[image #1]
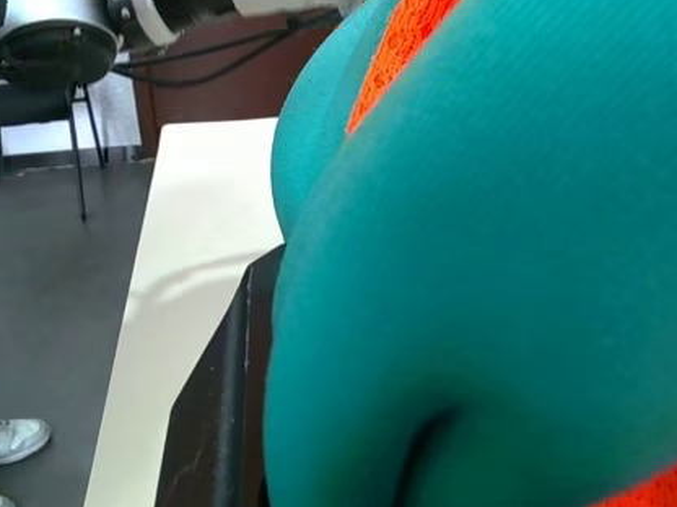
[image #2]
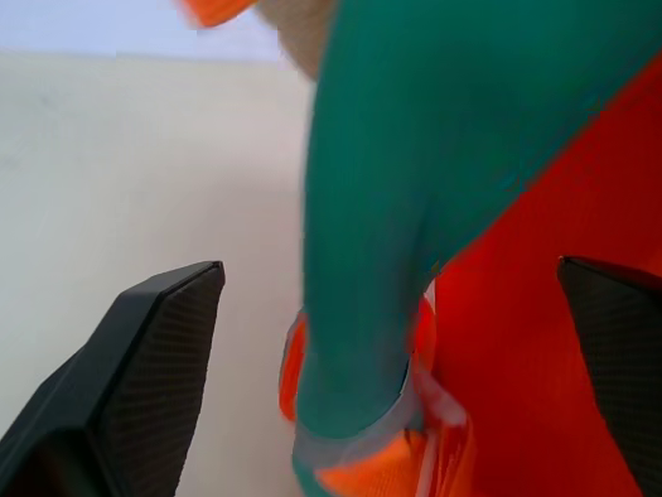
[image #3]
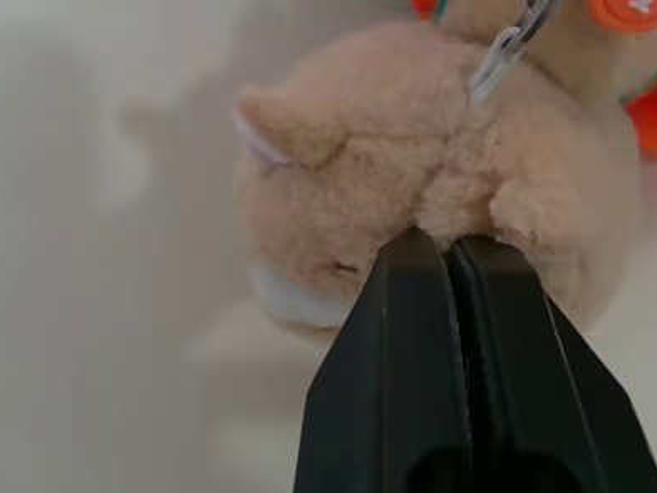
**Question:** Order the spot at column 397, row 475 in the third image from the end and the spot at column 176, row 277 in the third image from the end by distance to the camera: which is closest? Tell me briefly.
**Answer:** The spot at column 397, row 475 in the third image from the end, I think.

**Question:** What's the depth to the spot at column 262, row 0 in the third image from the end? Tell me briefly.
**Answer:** 308 millimeters, roughly.

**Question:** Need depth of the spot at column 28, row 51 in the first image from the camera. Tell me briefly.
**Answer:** The depth is 295 millimeters.

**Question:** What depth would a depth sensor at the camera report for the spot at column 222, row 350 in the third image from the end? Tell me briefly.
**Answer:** Somewhere near 70 millimeters.

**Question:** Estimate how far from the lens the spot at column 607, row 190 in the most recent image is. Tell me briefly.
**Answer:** 97 millimeters or so.

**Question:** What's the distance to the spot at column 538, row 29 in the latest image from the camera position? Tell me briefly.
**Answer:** It's about 87 millimeters away.

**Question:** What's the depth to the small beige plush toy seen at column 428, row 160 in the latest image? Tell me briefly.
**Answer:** About 94 millimeters.

